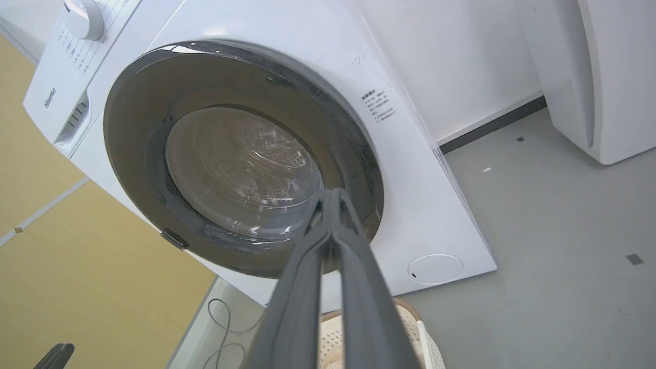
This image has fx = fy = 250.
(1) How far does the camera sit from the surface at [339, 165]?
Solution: I'd estimate 38.0 centimetres.
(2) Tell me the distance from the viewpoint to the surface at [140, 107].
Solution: Close to 38.0 centimetres.
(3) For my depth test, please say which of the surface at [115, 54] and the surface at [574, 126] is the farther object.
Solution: It would be the surface at [574, 126].
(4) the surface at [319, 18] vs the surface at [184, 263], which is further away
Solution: It's the surface at [184, 263].
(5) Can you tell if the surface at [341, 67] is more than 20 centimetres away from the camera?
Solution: yep
